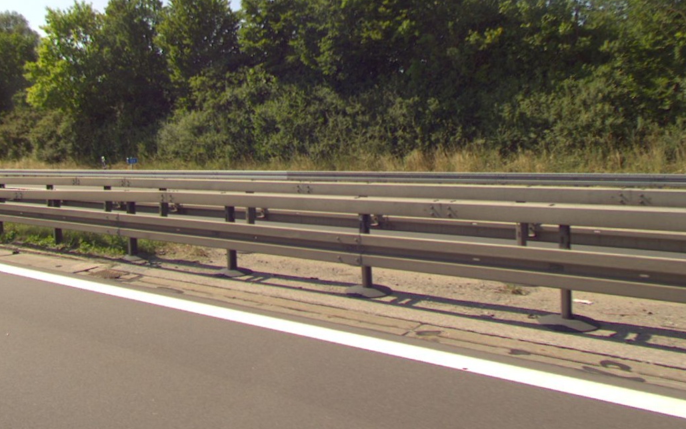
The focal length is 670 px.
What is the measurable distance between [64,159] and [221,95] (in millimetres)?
15487

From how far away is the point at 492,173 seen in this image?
23.9 meters

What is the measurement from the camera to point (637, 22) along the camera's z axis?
23703mm

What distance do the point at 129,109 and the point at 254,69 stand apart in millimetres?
9551

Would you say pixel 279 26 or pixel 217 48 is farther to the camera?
pixel 217 48

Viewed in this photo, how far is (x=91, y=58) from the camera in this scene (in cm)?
4088

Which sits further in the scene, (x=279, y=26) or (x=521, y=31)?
(x=279, y=26)

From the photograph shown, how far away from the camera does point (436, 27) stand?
26669 mm

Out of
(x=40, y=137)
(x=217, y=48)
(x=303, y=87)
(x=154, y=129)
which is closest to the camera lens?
(x=303, y=87)

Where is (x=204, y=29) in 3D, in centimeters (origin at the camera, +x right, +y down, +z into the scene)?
(-754, -978, 3493)

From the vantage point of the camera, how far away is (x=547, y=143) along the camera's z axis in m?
24.1

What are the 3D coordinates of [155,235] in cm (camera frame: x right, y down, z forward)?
(-246, 27, 852)

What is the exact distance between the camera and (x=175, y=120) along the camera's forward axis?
1431 inches

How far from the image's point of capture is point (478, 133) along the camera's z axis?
25.9 metres

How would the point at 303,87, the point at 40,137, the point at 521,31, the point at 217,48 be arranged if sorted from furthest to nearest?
the point at 40,137 > the point at 217,48 > the point at 303,87 > the point at 521,31

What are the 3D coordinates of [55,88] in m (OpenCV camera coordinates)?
(-19.30, -8.15, 42.26)

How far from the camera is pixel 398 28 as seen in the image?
26.8 meters

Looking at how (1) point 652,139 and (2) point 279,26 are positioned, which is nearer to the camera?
(1) point 652,139

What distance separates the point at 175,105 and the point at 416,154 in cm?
2271

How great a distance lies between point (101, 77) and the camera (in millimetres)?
39177

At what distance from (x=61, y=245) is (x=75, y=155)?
3439 centimetres

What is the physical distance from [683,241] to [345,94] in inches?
935

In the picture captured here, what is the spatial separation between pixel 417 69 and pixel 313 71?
19.3 feet
